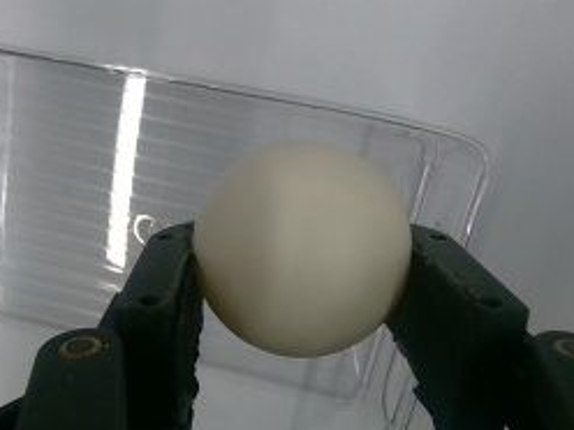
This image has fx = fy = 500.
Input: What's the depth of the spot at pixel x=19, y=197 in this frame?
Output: 25.7 centimetres
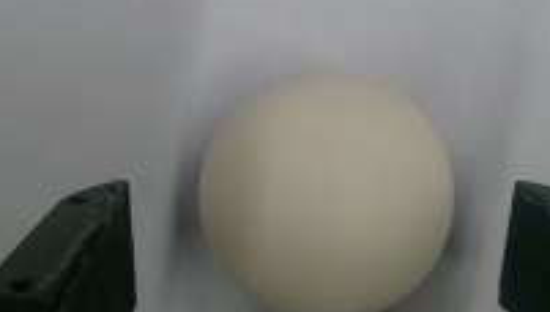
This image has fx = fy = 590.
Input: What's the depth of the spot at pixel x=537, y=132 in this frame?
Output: 11.0 centimetres
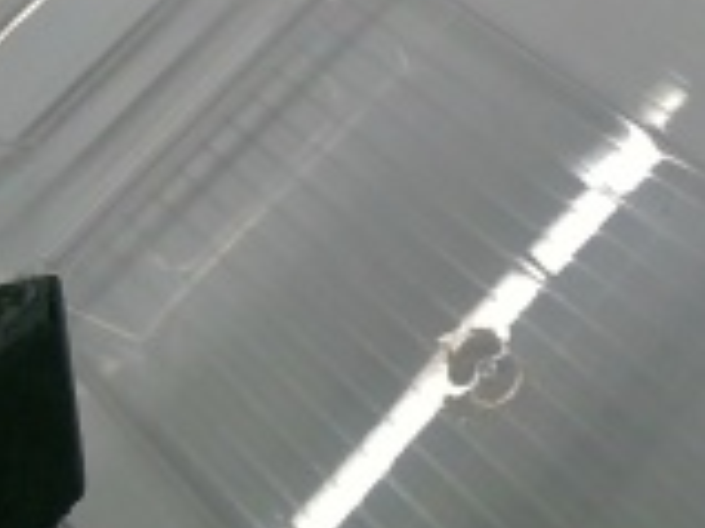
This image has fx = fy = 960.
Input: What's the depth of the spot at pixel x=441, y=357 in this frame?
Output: 24.6 centimetres
